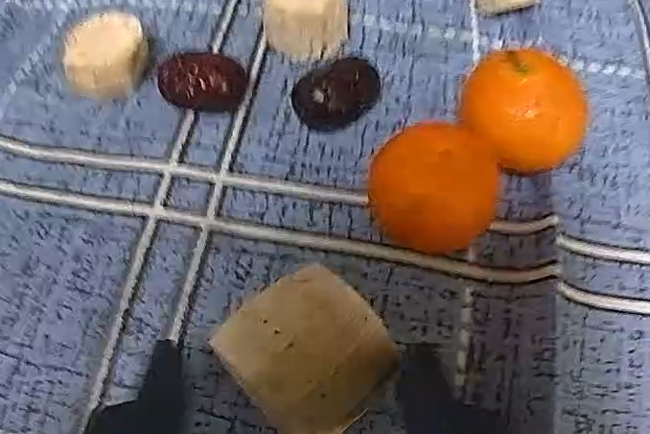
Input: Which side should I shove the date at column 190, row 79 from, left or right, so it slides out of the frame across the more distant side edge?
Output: left
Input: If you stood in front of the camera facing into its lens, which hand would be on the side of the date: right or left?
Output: right
